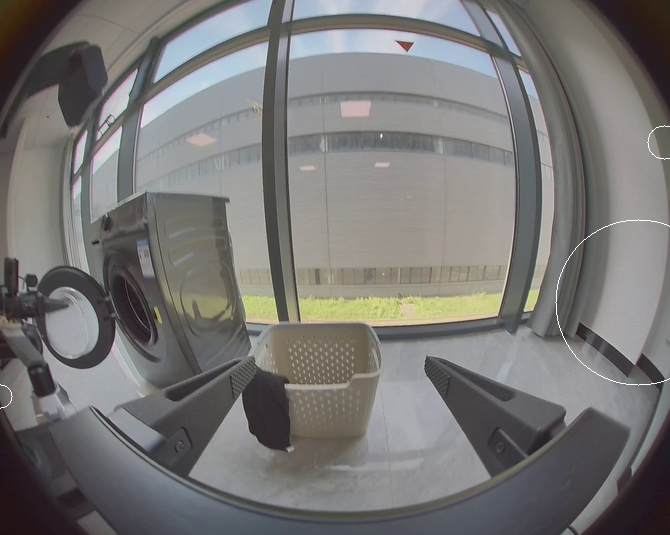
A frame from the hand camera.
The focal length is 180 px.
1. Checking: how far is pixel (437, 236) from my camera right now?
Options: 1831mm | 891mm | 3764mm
891mm
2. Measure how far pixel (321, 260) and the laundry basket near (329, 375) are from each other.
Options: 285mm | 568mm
568mm
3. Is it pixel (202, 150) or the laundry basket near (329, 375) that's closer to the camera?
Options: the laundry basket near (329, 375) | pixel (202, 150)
the laundry basket near (329, 375)
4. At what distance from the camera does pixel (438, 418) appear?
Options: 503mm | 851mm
503mm
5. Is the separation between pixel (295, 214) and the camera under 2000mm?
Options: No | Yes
Yes
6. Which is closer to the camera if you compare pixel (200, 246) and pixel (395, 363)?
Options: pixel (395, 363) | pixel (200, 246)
pixel (200, 246)
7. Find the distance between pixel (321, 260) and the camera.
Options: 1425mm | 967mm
967mm
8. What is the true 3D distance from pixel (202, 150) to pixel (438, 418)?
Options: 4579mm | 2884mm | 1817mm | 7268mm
1817mm
